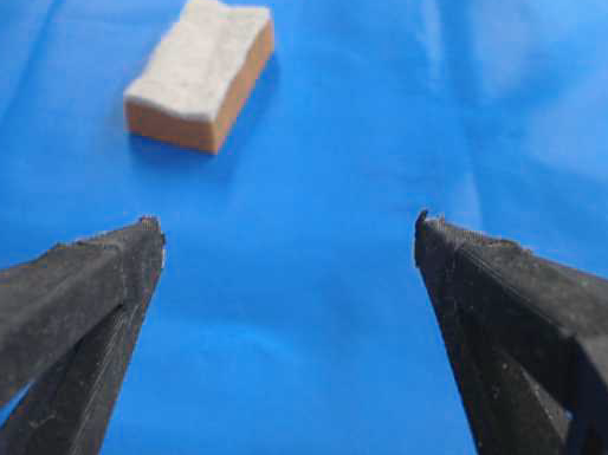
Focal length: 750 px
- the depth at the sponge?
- The depth is 43.7 centimetres.
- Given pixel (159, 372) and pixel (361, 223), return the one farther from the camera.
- Farther: pixel (361, 223)
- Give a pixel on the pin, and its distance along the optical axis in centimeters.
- There isn't a pin in this view.
